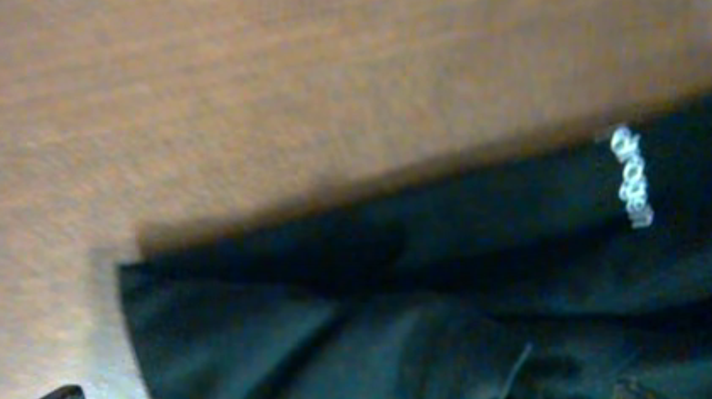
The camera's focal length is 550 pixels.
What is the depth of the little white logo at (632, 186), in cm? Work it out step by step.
Physical size ≈ 4.6 cm
Edge pixels: (622, 127), (640, 227)
Apparent size = √((640 − 622)² + (227 − 127)²) = 102 px
Depth = focal length × physical size ÷ apparent size = 550 × 4.6 ÷ 102 = 24.8 cm
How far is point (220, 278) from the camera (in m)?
0.252
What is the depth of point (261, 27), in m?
0.233
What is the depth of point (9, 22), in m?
0.224
